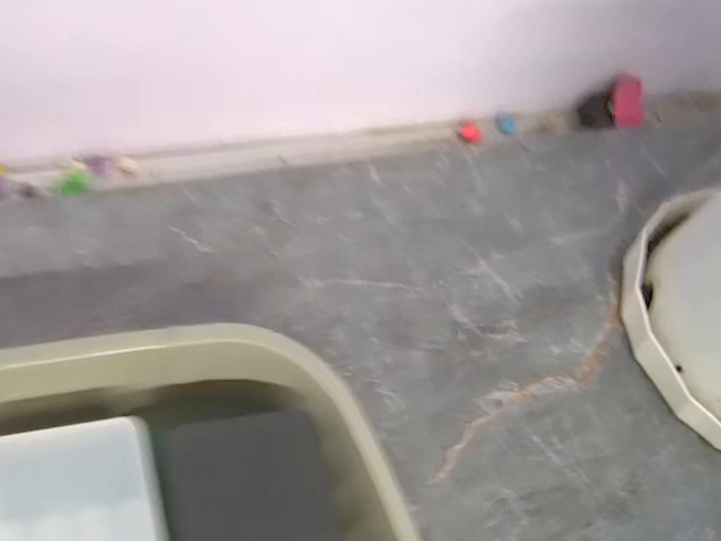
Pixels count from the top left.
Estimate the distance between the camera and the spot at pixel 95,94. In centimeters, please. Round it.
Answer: 39cm
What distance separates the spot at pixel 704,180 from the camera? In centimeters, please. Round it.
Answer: 58cm
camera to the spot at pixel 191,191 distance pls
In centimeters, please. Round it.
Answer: 43cm
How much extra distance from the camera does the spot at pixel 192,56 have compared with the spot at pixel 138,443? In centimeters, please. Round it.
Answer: 10cm
